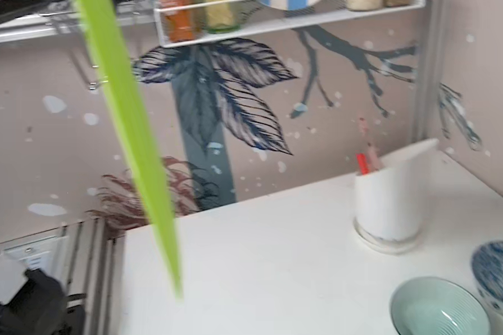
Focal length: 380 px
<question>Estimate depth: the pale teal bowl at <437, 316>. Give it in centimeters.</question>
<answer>Approximately 49.0 cm.</answer>
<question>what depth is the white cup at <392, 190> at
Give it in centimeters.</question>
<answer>Roughly 55.9 cm.</answer>
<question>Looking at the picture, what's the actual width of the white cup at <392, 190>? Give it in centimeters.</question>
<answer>Around 11.1 cm, I'd say.</answer>
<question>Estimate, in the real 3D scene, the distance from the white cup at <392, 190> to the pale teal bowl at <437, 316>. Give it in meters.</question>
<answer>It's about 0.168 m.</answer>
